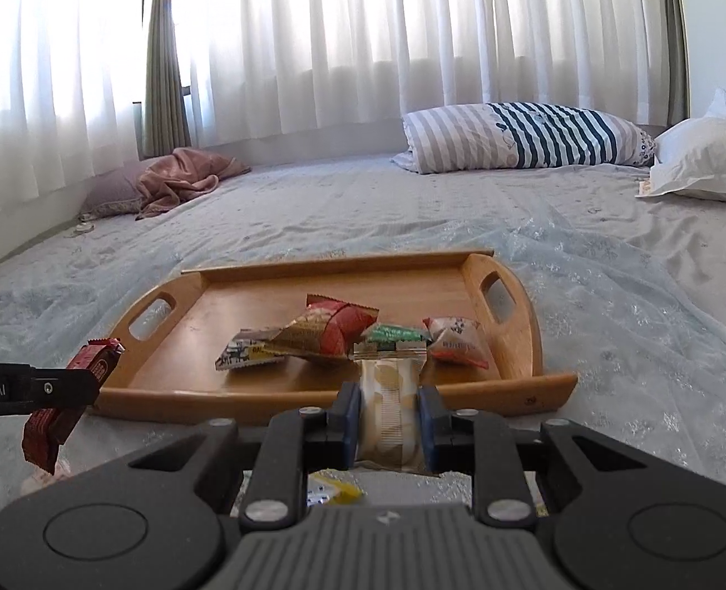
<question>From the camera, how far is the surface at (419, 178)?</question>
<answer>Maybe 112.0 cm.</answer>
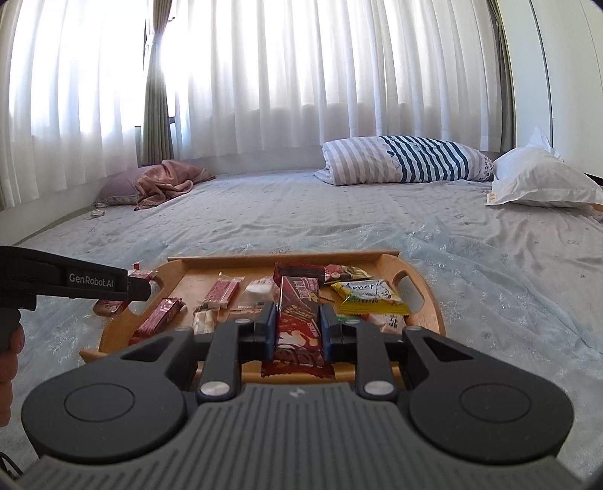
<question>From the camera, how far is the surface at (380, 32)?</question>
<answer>Maybe 133.1 cm.</answer>
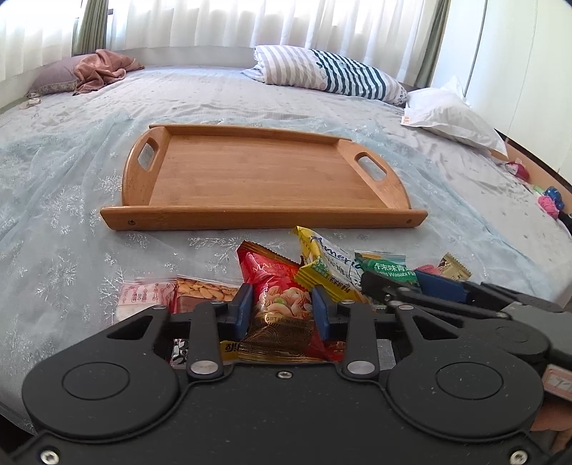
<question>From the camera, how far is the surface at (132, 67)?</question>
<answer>Maybe 115.4 cm.</answer>
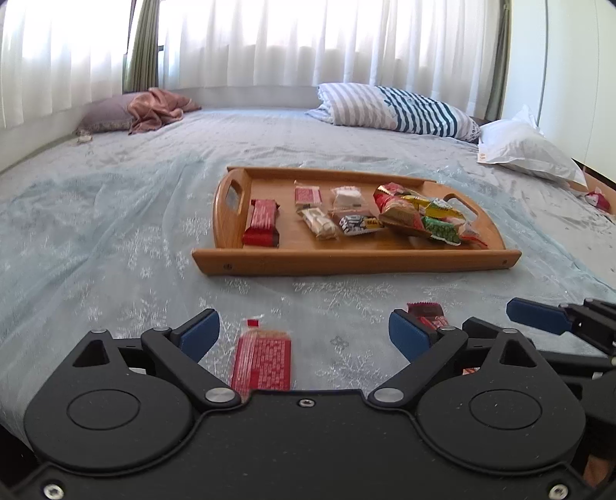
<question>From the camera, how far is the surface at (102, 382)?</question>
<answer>Maybe 5.3 cm.</answer>
